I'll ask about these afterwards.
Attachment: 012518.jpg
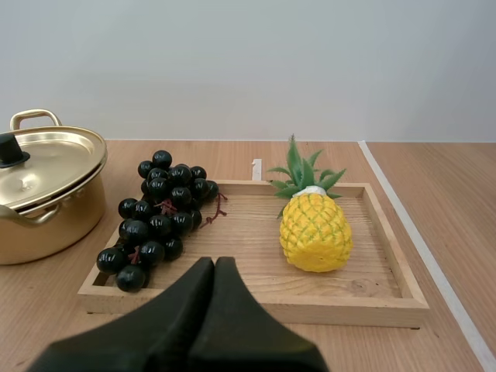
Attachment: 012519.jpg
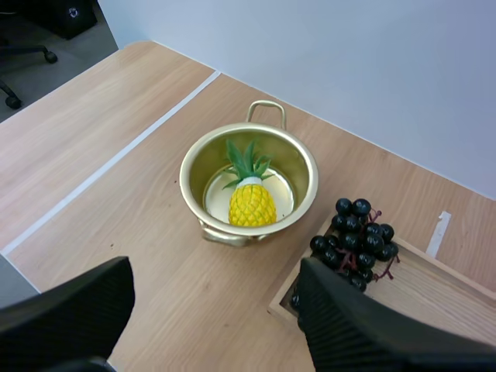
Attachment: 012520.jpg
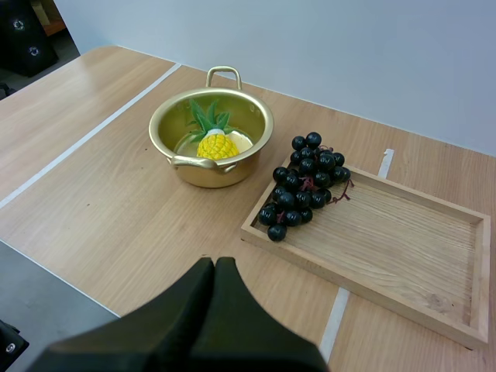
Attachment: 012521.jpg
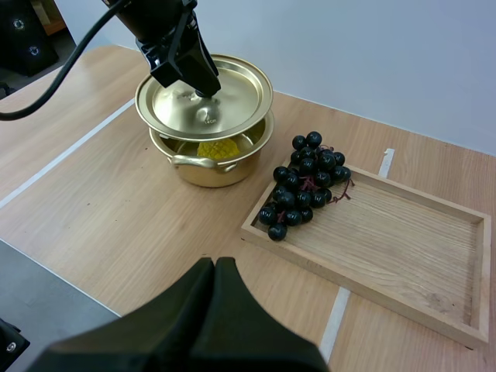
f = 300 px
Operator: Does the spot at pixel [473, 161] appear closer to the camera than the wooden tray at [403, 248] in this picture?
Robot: No.
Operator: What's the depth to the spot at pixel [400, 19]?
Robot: It's roughly 39.2 centimetres from the lens.
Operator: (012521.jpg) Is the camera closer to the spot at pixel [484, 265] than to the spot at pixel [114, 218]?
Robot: Yes.
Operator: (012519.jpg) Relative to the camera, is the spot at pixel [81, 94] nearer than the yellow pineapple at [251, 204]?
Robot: No.
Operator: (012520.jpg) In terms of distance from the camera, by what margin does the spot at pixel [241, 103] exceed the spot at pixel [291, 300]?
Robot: Depth difference is 12.8 centimetres.
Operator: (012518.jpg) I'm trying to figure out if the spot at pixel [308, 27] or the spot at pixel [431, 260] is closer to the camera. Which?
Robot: the spot at pixel [431, 260]
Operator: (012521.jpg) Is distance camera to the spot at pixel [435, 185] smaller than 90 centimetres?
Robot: Yes.
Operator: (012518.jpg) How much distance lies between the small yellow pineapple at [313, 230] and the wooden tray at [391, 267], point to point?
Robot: Roughly 8.9 centimetres in a straight line.
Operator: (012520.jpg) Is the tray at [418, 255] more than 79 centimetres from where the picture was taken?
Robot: No.
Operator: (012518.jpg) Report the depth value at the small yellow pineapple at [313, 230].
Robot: Close to 22.6 centimetres.
